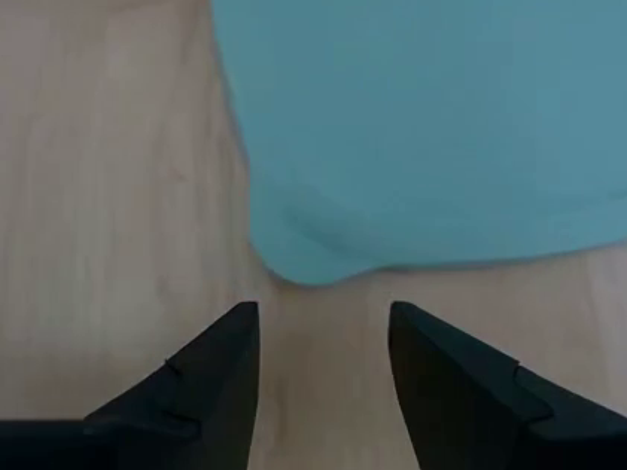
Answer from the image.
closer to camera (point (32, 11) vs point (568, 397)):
point (568, 397)
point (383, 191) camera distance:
126 mm
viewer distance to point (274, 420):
119 mm
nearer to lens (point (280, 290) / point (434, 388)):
point (434, 388)
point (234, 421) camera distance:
77 mm
